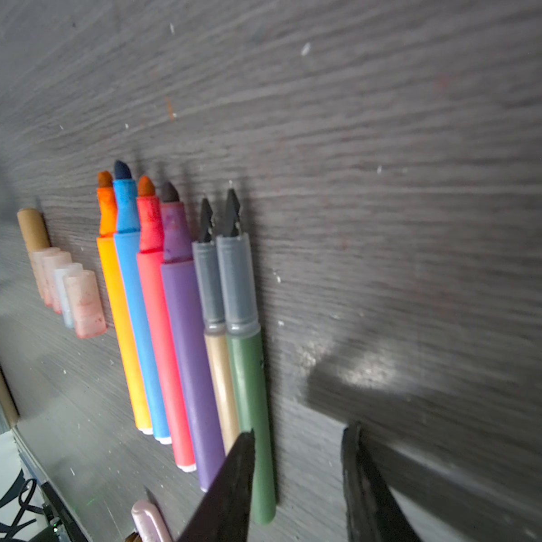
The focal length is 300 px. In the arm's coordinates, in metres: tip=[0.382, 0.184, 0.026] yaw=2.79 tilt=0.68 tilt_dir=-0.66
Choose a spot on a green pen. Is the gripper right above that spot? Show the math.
Green pen: pixel (249, 376)
Spot straight below the gripper: (315, 429)
Gap right in the image ≈ -0.020 m
Gap up in the image ≈ 0.016 m
Image right, in the arm's axes = (cos(yaw), sin(yaw)) = (cos(2.79), sin(2.79)) = (-0.939, 0.344)
Image up, in the arm's axes = (-sin(yaw), cos(yaw)) = (-0.344, -0.939)
Move = gap right × image right + gap up × image up = -0.020 × (-0.939, 0.344) + 0.016 × (-0.344, -0.939) = (0.013, -0.022) m
Target = tip + move = (0.382, 0.184) + (0.013, -0.022) = (0.395, 0.162) m
Distance to move = √(0.013² + (-0.022)²) = 0.026 m
Lined up (within 0.02 m)? 0.026 ≥ 0.02, so no
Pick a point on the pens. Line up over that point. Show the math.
Pens: pixel (179, 337)
Spot straight below the gripper: (315, 429)
Gap right in the image ≈ -0.050 m
Gap up in the image ≈ 0.022 m
Image right, in the arm's axes = (cos(yaw), sin(yaw)) = (cos(2.79), sin(2.79)) = (-0.939, 0.344)
Image up, in the arm's axes = (-sin(yaw), cos(yaw)) = (-0.344, -0.939)
Move = gap right × image right + gap up × image up = -0.050 × (-0.939, 0.344) + 0.022 × (-0.344, -0.939) = (0.039, -0.038) m
Target = tip + move = (0.382, 0.184) + (0.039, -0.038) = (0.421, 0.146) m
Distance to move = √(0.039² + (-0.038)²) = 0.054 m
Lined up before the move (within 0.02 m)? 0.054 ≥ 0.02, so no
